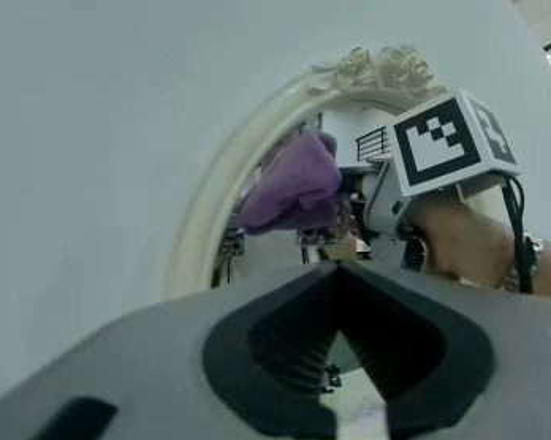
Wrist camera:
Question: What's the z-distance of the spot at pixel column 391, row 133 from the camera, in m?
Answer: About 0.154 m

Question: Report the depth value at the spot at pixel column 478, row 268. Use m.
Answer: About 0.150 m

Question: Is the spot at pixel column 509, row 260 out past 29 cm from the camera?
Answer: No

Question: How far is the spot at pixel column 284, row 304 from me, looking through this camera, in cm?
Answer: About 8.3 cm

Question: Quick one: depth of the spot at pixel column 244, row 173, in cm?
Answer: About 25.1 cm

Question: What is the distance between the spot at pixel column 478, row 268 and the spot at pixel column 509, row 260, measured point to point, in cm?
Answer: About 2.4 cm

